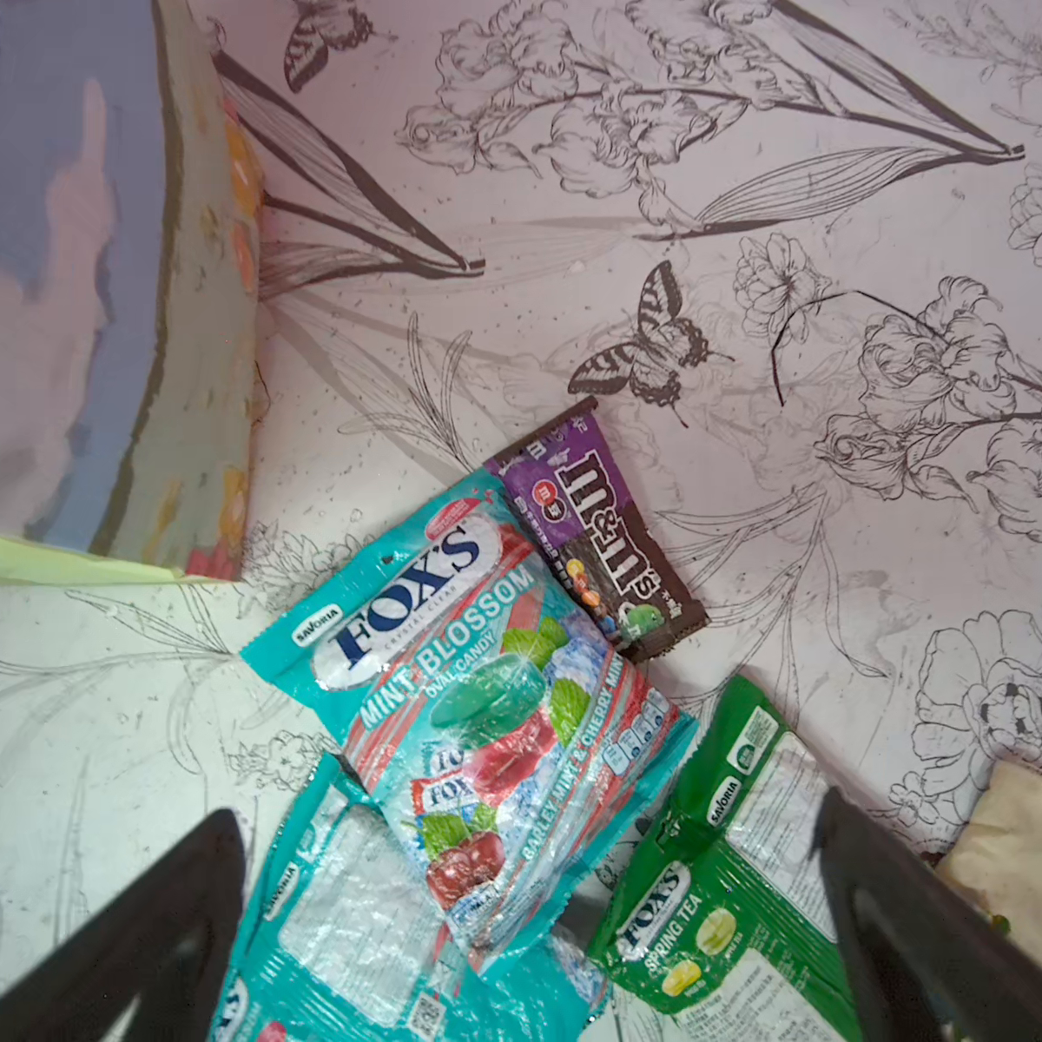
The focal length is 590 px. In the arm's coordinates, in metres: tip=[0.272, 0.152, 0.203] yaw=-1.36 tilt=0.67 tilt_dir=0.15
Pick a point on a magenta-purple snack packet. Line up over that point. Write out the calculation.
Magenta-purple snack packet: at (558, 471)
Going straight down, the gripper lands at: (515, 719)
Gap right in the picture ≈ 0.021 m
Gap up in the picture ≈ 0.107 m
Picture right, in the arm's axes = (cos(yaw), sin(yaw)) = (cos(-1.36), sin(-1.36)) = (0.209, -0.978)
Picture up, in the arm's axes = (-sin(yaw), cos(yaw)) = (0.978, 0.209)
Move = gap right × picture right + gap up × picture up = 0.021 × (0.209, -0.978) + 0.107 × (0.978, 0.209) = (0.109, 0.002) m
New position = tip + move = (0.272, 0.152) + (0.109, 0.002) = (0.381, 0.154) m
Length of the move = √(0.109² + 0.002²) = 0.109 m
Lined up already (within 0.02 m)? 0.109 ≥ 0.02, so no
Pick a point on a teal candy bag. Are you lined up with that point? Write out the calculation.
Teal candy bag: at (512, 743)
Going straight down, the gripper lands at: (515, 719)
Gap right in the picture ≈ 0.000 m
Gap up in the picture ≈ -0.009 m
Picture right, in the arm's axes = (cos(yaw), sin(yaw)) = (cos(-1.36), sin(-1.36)) = (0.209, -0.978)
Picture up, in the arm's axes = (-sin(yaw), cos(yaw)) = (0.978, 0.209)
Move = gap right × picture right + gap up × picture up = 0.000 × (0.209, -0.978) + (-0.009) × (0.978, 0.209) = (-0.009, -0.002) m
New position = tip + move = (0.272, 0.152) + (-0.009, -0.002) = (0.263, 0.150) m
Length of the move = √((-0.009)² + (-0.002)²) = 0.009 m
Lined up (within 0.02 m)? 0.009 < 0.02, so yes
